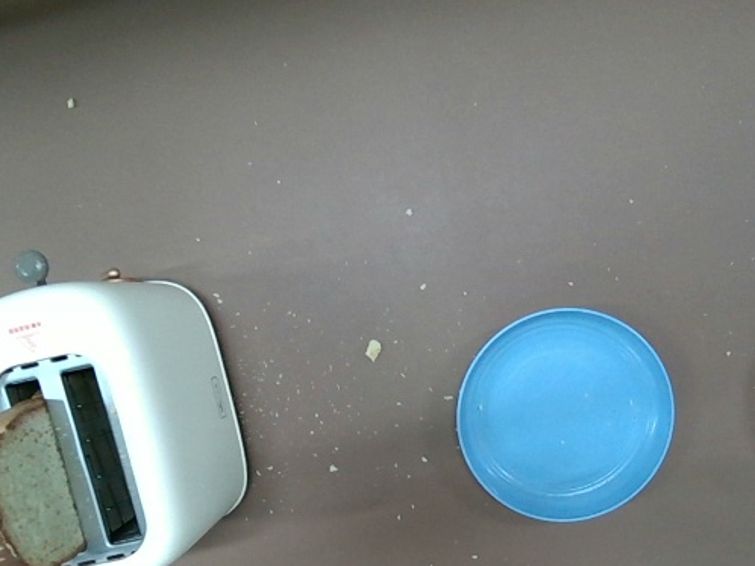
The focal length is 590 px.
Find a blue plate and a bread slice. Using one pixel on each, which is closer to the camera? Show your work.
Blue plate: at (567, 398), depth ≈ 55.1 cm
Bread slice: at (11, 486), depth ≈ 35.8 cm
Depths: 35.8 < 55.1
Answer: bread slice
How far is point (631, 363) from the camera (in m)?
0.54
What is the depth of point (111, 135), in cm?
54.3
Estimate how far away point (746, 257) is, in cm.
53.8
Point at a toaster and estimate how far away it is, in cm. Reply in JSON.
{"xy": [119, 352], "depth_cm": 40.4}
